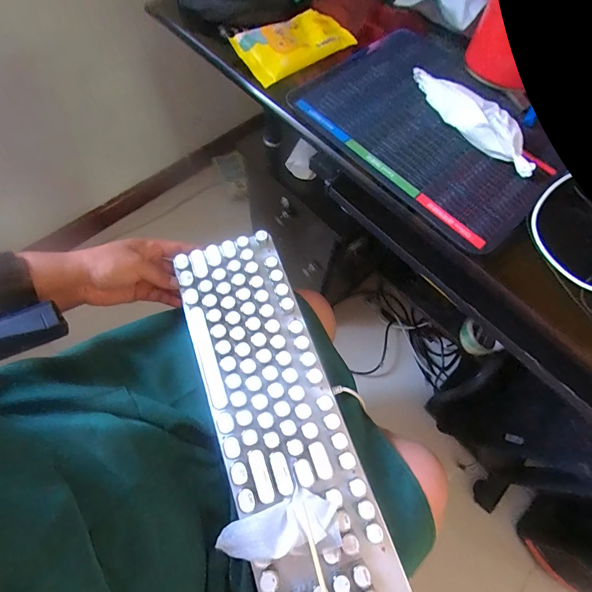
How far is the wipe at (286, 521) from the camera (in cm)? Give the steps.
Edge pixels: (216, 542), (336, 516)
Physical span ≈ 10.8 cm
Span in the image = √((336 − 216)² + (542 − 516)²) = 123 px
Focal length ≈ 340 px
Depth = focal length × physical span ÷ span in the image = 340 × 10.8 ÷ 123 = 29.9 cm
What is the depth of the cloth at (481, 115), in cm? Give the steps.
Edge pixels: (412, 71), (536, 166)
Physical span ≈ 16.0 cm
Span in the image = √((536 − 412)² + (166 − 71)²) = 156 px
Depth = focal length × physical span ÷ span in the image = 340 × 16.0 ÷ 156 = 34.9 cm
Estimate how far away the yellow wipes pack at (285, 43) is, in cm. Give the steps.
Edge pixels: (244, 64), (335, 20)
Physical span ≈ 11.6 cm
Span in the image = √((335 − 244)² + (64 − 20)²) = 101 px
Depth = focal length × physical span ÷ span in the image = 340 × 11.6 ÷ 101 = 39.0 cm
